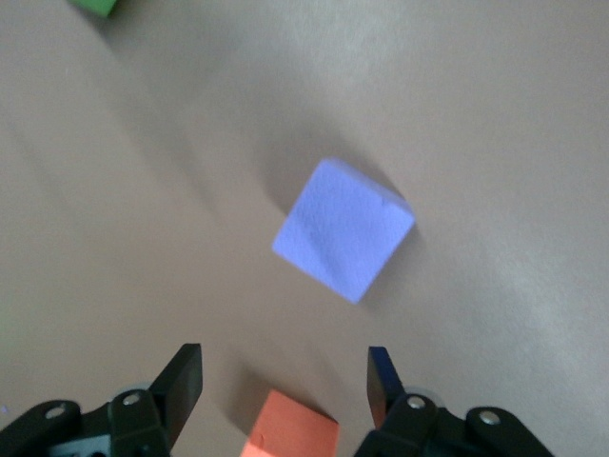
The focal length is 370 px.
<question>Depth estimate for the spot at pixel column 455, row 337, please. I need it in m. Number only.</question>
<answer>0.264</answer>
<question>How far off is the spot at pixel column 455, row 337 from the spot at pixel column 245, row 165? I need it in m. Number only.</question>
<answer>0.196</answer>
<question>The spot at pixel column 523, row 166 and the spot at pixel column 334, row 334: how much farther off is the second one? I need it in m. Number only.</question>
<answer>0.054</answer>
<question>Which is closer to the camera if you compare the spot at pixel column 517, row 439 and the spot at pixel column 306, row 261?</question>
<answer>spot at pixel column 517, row 439</answer>
<question>Between the spot at pixel column 523, row 166 and the spot at pixel column 177, row 153, what's the distance? I need it in m. Number only.</question>
<answer>0.240</answer>
